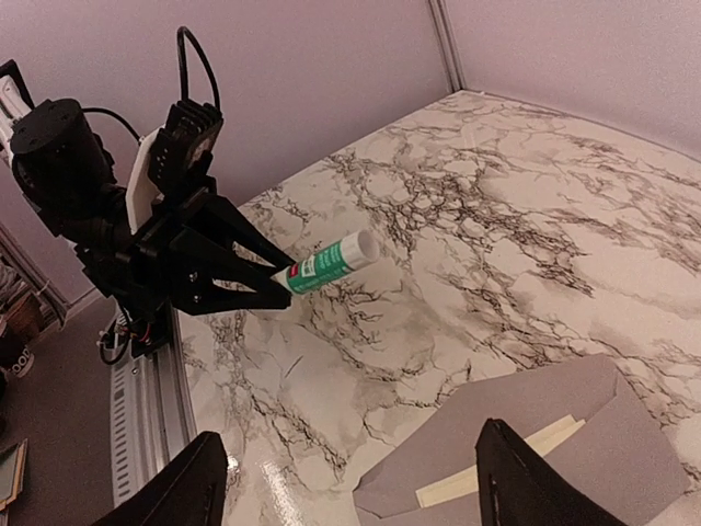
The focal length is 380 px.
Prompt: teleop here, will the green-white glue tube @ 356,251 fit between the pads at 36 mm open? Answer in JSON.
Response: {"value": true}

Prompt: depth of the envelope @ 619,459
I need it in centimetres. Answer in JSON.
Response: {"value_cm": 18.7}

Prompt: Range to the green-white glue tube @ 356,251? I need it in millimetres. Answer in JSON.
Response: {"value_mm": 196}

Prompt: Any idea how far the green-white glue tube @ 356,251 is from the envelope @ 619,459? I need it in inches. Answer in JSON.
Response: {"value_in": 9.2}

